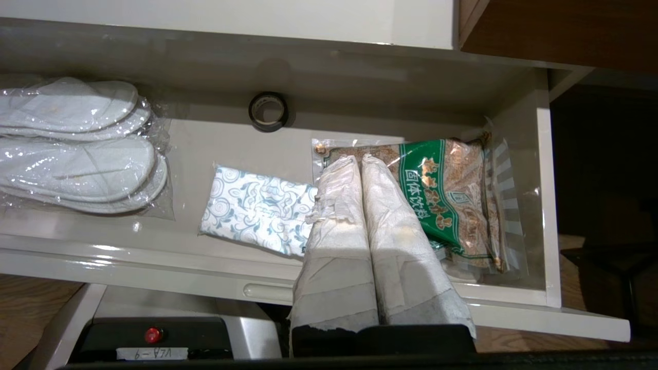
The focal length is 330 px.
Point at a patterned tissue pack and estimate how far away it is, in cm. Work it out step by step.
Pixel: (257, 208)
Edge pixels: (209, 196), (306, 222)
Size in pixels = sqrt((306 - 209)^2 + (222 - 196)^2) = 100 px
True size ≈ 14.8 cm
Depth = focal length * true size / size in pixels = 330 * 14.8 / 100 = 48.8 cm
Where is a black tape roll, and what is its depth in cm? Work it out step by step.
Pixel: (269, 110)
Edge pixels: (261, 93), (276, 130)
Size in pixels = sqrt((276 - 261)^2 + (130 - 93)^2) = 40 px
True size ≈ 6.5 cm
Depth = focal length * true size / size in pixels = 330 * 6.5 / 40 = 53.6 cm
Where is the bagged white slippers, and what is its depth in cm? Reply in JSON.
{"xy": [77, 148], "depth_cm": 49.8}
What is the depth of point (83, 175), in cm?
48.7
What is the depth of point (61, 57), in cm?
47.7
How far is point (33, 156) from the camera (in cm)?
50.1
